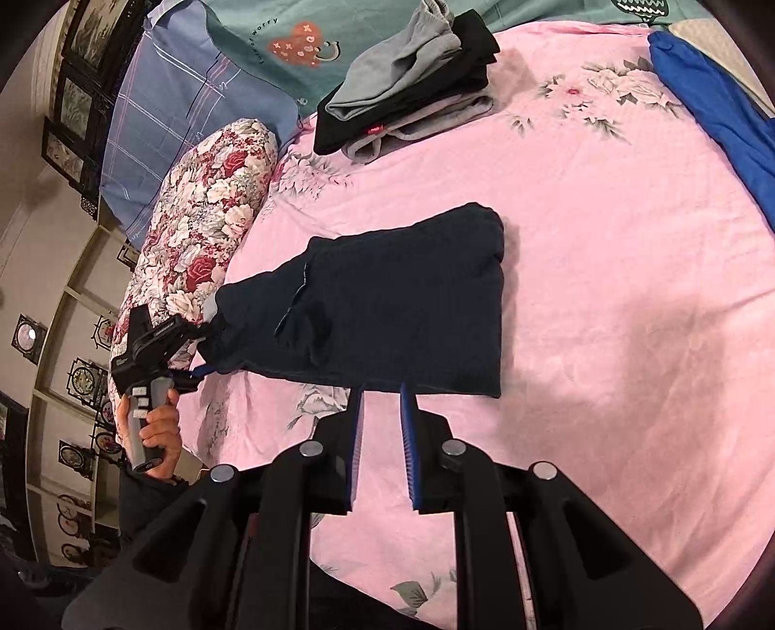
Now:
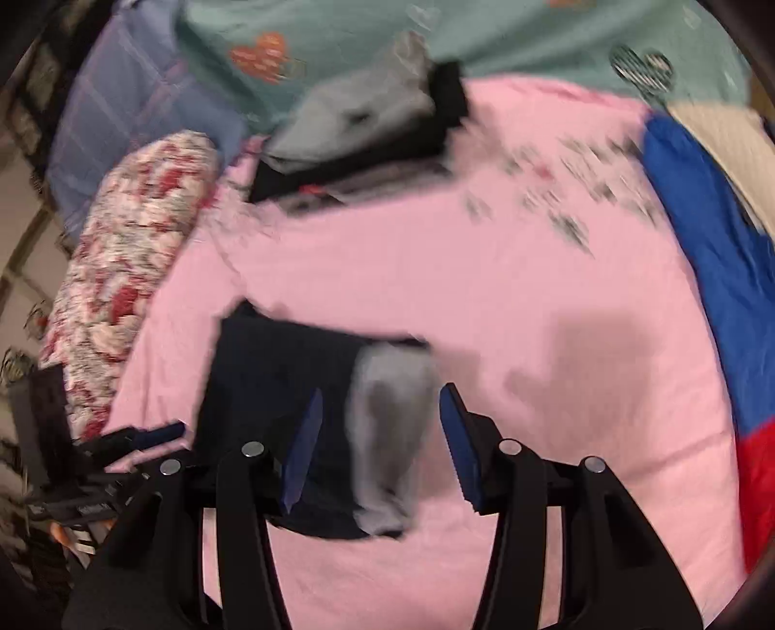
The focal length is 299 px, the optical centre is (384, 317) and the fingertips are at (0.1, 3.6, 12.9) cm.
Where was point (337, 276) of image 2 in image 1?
[409, 195]
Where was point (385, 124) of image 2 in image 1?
[429, 60]
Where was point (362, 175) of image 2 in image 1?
[416, 111]
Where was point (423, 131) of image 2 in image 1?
[461, 64]
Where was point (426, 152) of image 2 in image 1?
[470, 84]
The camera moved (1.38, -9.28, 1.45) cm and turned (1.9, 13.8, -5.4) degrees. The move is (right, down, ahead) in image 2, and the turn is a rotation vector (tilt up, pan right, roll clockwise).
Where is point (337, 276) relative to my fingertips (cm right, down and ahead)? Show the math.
Match in image 1: (409, 195)
Lens distortion: too large to triangulate
Depth by eye ≈ 33.6 cm
Right of the camera = (x − centre x) × depth / focal length = (337 − 384) × 33.6 / 299 = -5.3 cm
Down from the camera = (y − centre y) × depth / focal length = (276 − 317) × 33.6 / 299 = -4.6 cm
From the fingertips = (right, down, depth) − fingertips = (-5.3, -4.6, 33.6) − (0.1, 3.6, 12.9) = (-5.4, -8.2, 20.7) cm
Between the fingers? no
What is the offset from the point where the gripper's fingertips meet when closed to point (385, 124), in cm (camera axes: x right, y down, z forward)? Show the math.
Match in image 1: (429, 60)
Lens distortion: too large to triangulate
Depth by eye ≈ 25.4 cm
Right of the camera ≈ 0.2 cm
Down from the camera ≈ -19.3 cm
From the fingertips = (right, down, depth) − fingertips = (0.2, -19.3, 25.4) − (0.1, 3.6, 12.9) = (0.1, -22.9, 12.5) cm
Between the fingers? no
